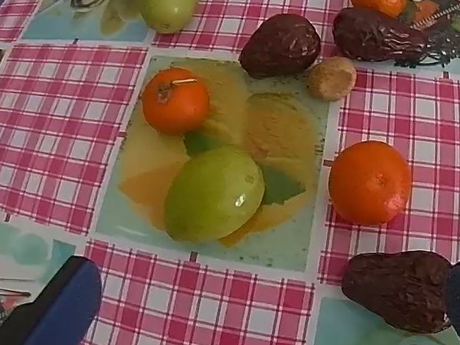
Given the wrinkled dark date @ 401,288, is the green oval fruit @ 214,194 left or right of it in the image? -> left
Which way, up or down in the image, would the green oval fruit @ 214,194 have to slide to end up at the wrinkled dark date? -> down
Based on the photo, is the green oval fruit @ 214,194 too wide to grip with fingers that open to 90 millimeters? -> nope
